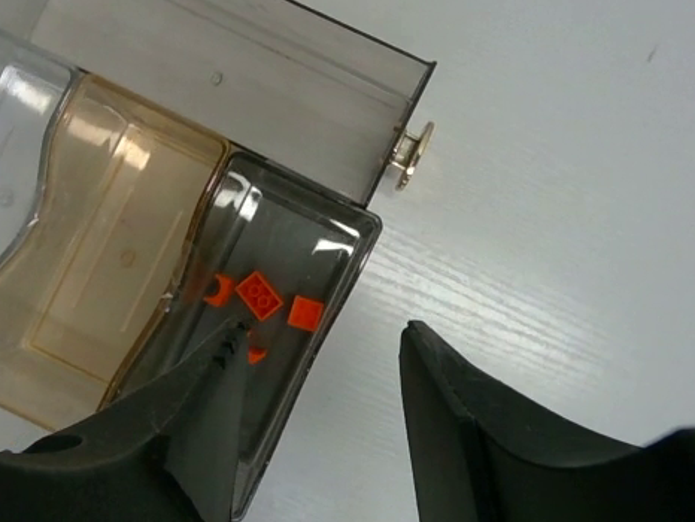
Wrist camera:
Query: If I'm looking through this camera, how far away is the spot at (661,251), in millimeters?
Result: 346mm.
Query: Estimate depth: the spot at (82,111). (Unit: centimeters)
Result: 28.0cm.
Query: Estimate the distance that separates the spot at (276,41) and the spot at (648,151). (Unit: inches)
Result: 9.0in.
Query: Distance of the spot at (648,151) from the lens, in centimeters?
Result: 34.7cm.
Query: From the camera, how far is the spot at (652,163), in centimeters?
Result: 34.7cm.
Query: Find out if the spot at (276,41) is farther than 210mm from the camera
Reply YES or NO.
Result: YES.
